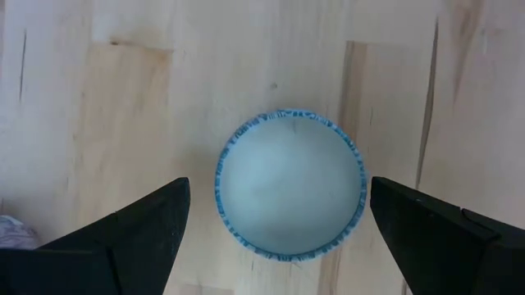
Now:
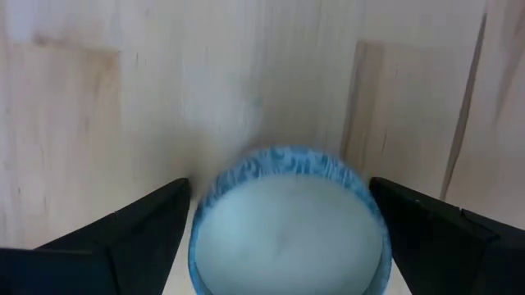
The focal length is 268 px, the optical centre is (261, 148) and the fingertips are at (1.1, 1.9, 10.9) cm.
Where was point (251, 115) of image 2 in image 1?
[268, 100]
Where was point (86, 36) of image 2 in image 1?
[149, 36]
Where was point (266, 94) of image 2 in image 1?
[280, 83]
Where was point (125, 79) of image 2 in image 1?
[174, 70]
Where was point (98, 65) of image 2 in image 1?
[154, 61]
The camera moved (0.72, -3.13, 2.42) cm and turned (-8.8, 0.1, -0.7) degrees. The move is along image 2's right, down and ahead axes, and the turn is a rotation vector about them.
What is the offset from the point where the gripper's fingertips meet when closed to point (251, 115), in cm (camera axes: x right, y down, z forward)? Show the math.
Match in image 1: (268, 100)
Lens distortion: small
With the camera's turn undone = (268, 100) rotated by (8.8, -0.1, 0.7) degrees = (269, 56)
Parallax in y = 56 - 115 = -59 px
Pixels from centre = 56 - 148 = -92 px
Depth = (focal length · move down - pixels from centre · move ahead) / parallax = (268 · (-3.13) - (-92) · 2.42) / (-59) = (-838.84 - (-222.64)) / (-59) = -616.2 / (-59) = 10.4 cm
Right of the camera = (x - centre x) · depth / focal length = (251 - 261) · 10.4 / 268 = -0.4 cm
Down from the camera = (y - centre y) · depth / focal length = (115 - 148) · 10.4 / 268 = -1.3 cm
From the fingertips = (right, down, depth) - fingertips = (-0.4, -1.3, 10.4) - (1.1, 1.9, 10.9) = (-1.5, -3.2, -0.5) cm
If I closed now, would that point be between the fingertips? no
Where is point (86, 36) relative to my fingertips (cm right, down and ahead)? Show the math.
Match in image 1: (149, 36)
Lens distortion: small
With the camera's turn undone = (149, 36) rotated by (8.8, -0.1, 0.7) degrees = (141, -18)
Parallax in x = 141 - 86 = 55 px
Pixels from centre = 141 - 261 = -120 px
Depth = (focal length · move right - pixels from centre · move ahead) / parallax = (268 · 0.72 - (-120) · 2.42) / 55 = (192.96 - (-290.4)) / 55 = 483.36 / 55 = 8.8 cm
Right of the camera = (x - centre x) · depth / focal length = (86 - 261) · 8.8 / 268 = -5.7 cm
Down from the camera = (y - centre y) · depth / focal length = (36 - 148) · 8.8 / 268 = -3.7 cm
From the fingertips = (right, down, depth) - fingertips = (-5.7, -3.7, 8.8) - (1.1, 1.9, 10.9) = (-6.8, -5.6, -2.1) cm
If I closed now, would that point be between the fingertips? no
